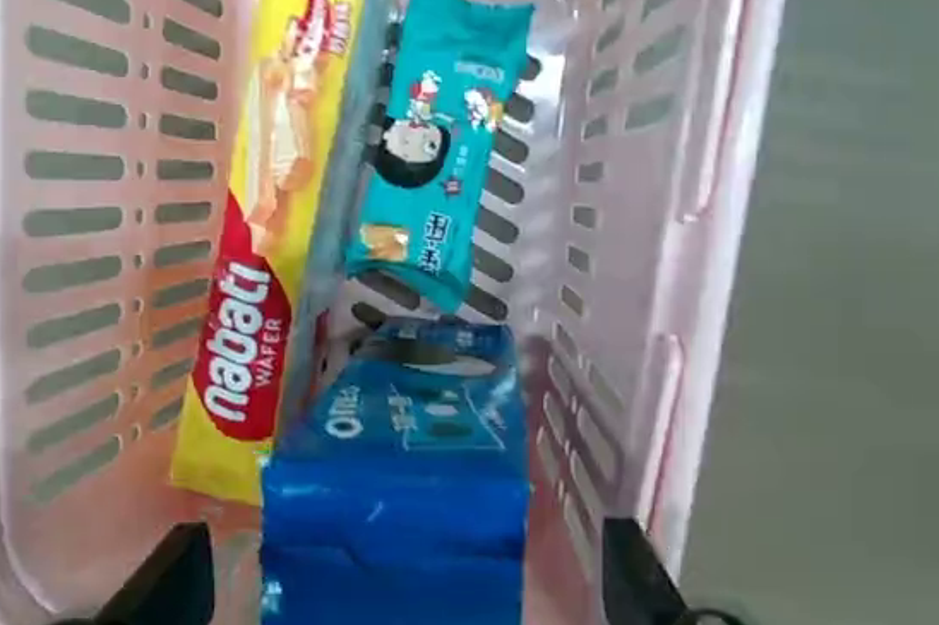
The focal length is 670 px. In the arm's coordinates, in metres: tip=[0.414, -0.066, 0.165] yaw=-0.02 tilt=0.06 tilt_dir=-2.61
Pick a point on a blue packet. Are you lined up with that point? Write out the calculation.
Blue packet: at (393, 565)
Spot straight below the gripper: (413, 524)
Gap right in the image: about -0.003 m
Gap up in the image: about -0.003 m
Image right, in the arm's axes = (cos(yaw), sin(yaw)) = (cos(-0.02), sin(-0.02)) = (1.000, -0.020)
Image up, in the arm's axes = (-sin(yaw), cos(yaw)) = (0.020, 1.000)
Move = gap right * image right + gap up * image up = -0.003 * (1.000, -0.020) + (-0.003) * (0.020, 1.000) = (-0.003, -0.003) m
Target = tip + move = (0.414, -0.066) + (-0.003, -0.003) = (0.411, -0.069) m
Length of the move = sqrt((-0.003)^2 + (-0.003)^2) = 0.004 m
Lined up (within 0.02 m)? 0.004 < 0.02, so yes
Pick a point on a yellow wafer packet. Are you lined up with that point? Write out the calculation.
Yellow wafer packet: at (283, 291)
Spot straight below the gripper: (413, 524)
Gap right in the image: about -0.049 m
Gap up in the image: about 0.046 m
Image right, in the arm's axes = (cos(yaw), sin(yaw)) = (cos(-0.02), sin(-0.02)) = (1.000, -0.020)
Image up, in the arm's axes = (-sin(yaw), cos(yaw)) = (0.020, 1.000)
Move = gap right * image right + gap up * image up = -0.049 * (1.000, -0.020) + 0.046 * (0.020, 1.000) = (-0.048, 0.047) m
Target = tip + move = (0.414, -0.066) + (-0.048, 0.047) = (0.366, -0.019) m
Length of the move = sqrt((-0.048)^2 + 0.047^2) = 0.067 m
Lined up (within 0.02 m)? 0.067 >= 0.02, so no
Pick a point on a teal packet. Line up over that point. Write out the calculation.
Teal packet: at (437, 161)
Spot straight below the gripper: (413, 524)
Gap right in the image: about -0.003 m
Gap up in the image: about 0.089 m
Image right, in the arm's axes = (cos(yaw), sin(yaw)) = (cos(-0.02), sin(-0.02)) = (1.000, -0.020)
Image up, in the arm's axes = (-sin(yaw), cos(yaw)) = (0.020, 1.000)
Move = gap right * image right + gap up * image up = -0.003 * (1.000, -0.020) + 0.089 * (0.020, 1.000) = (-0.001, 0.089) m
Target = tip + move = (0.414, -0.066) + (-0.001, 0.089) = (0.413, 0.023) m
Length of the move = sqrt((-0.001)^2 + 0.089^2) = 0.089 m
Lined up before moving (within 0.02 m)? 0.089 >= 0.02, so no
